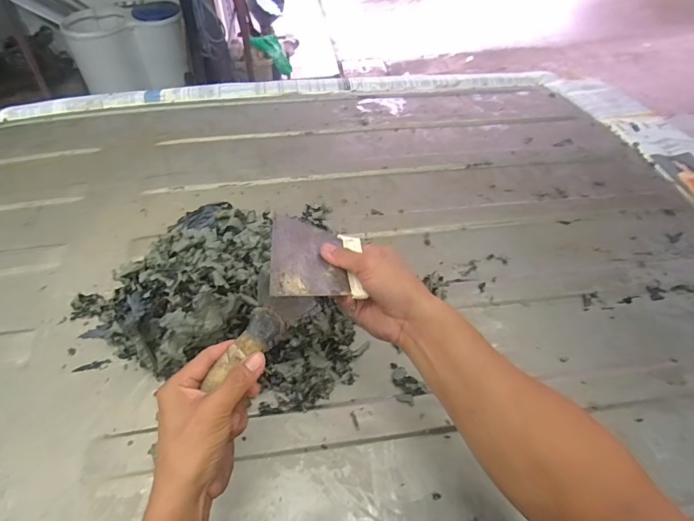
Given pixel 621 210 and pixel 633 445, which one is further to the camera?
pixel 621 210

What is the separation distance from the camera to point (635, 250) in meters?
0.682

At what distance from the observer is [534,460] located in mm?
333

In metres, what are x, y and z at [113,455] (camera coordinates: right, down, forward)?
(-0.256, 0.213, 0.430)

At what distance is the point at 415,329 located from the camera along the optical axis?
1.265 ft

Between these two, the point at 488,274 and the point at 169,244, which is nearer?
the point at 169,244

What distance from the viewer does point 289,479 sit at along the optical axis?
0.436m

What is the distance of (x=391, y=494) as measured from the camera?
43.9 cm

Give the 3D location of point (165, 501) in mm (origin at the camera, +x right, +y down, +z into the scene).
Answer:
(-135, 177, 294)

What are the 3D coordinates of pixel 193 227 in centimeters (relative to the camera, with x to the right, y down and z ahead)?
(-20.8, -4.5, 54.1)

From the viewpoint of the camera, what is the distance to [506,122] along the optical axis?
35.21 inches

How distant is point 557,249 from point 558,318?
0.139 m

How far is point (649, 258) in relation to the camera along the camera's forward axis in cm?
67.1

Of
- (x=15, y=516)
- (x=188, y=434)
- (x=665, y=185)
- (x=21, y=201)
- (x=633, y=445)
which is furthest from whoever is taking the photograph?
(x=665, y=185)

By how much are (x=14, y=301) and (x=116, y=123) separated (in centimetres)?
46.2

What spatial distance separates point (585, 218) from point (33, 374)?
83.8 centimetres

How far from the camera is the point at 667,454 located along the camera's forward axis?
1.623ft

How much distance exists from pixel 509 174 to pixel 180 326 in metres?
0.625

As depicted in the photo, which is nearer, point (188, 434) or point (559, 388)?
point (188, 434)

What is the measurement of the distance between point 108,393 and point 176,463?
232 mm

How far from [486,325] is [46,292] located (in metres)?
0.607

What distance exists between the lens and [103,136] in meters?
0.803

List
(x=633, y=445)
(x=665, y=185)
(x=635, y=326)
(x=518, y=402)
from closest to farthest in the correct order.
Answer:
(x=518, y=402)
(x=633, y=445)
(x=635, y=326)
(x=665, y=185)
